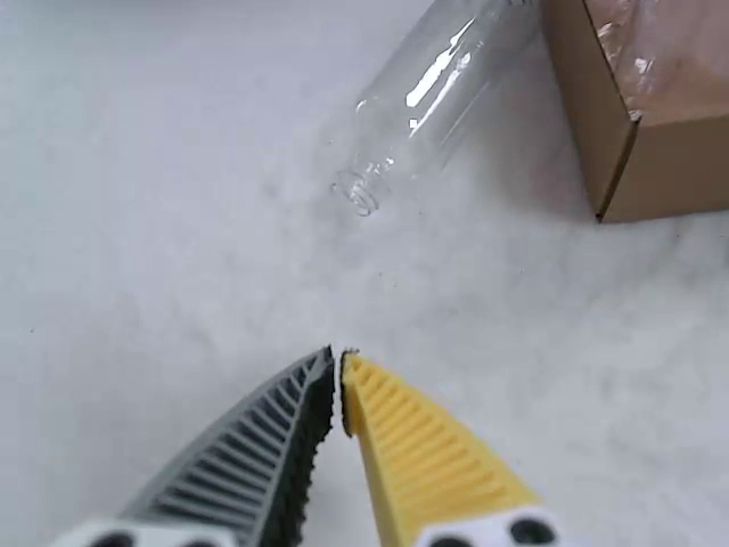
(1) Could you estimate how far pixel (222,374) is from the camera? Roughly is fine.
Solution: Somewhere near 8 inches.
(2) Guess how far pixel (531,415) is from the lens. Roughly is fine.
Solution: Somewhere near 7 inches.
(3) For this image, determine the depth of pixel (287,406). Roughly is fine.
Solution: 4 inches, roughly.
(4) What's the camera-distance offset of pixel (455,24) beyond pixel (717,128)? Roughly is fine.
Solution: About 4 inches further away.
